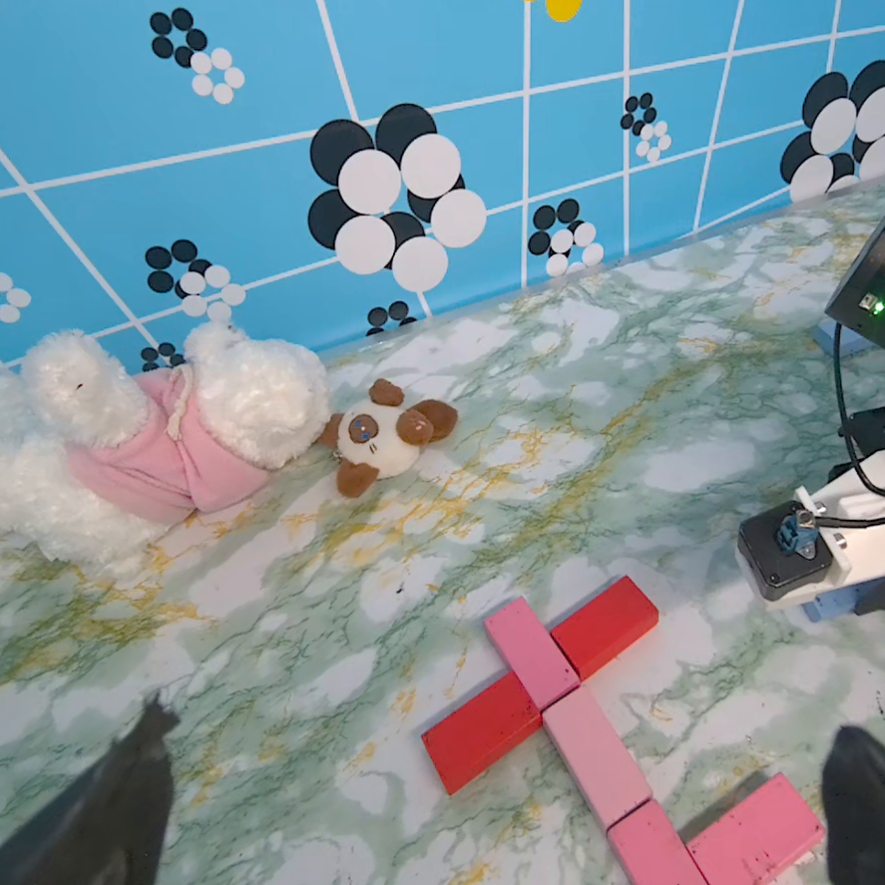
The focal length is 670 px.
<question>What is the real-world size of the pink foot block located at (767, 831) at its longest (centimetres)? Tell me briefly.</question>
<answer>The longest measurement of the pink foot block located at (767, 831) is around 5.9 cm.</answer>
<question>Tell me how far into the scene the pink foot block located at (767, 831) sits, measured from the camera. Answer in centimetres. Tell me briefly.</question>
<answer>The z-distance from the camera to the pink foot block located at (767, 831) is 32.0 cm.</answer>
